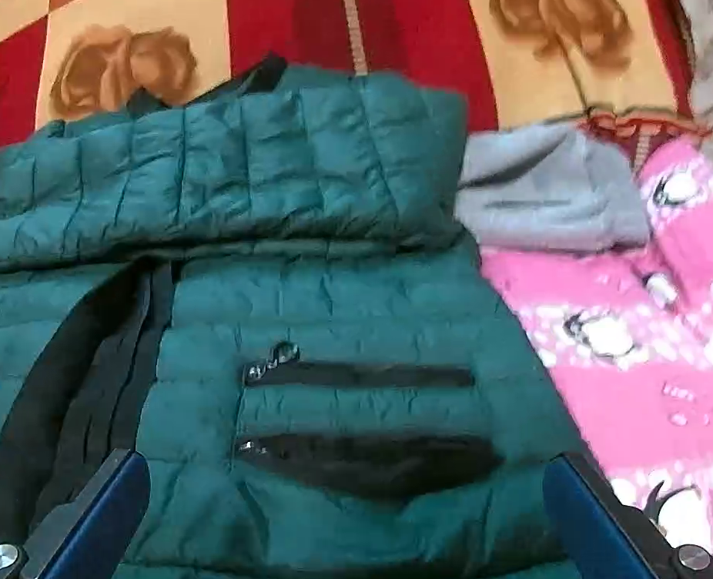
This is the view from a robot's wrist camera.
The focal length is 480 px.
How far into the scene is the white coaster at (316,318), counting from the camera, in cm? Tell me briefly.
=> I'd need a view that shows the white coaster, and this one doesn't.
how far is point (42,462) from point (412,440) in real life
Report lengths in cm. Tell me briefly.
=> Around 16.4 cm, point to point.
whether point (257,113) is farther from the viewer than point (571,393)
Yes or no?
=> Yes.
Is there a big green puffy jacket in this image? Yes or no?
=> Yes.
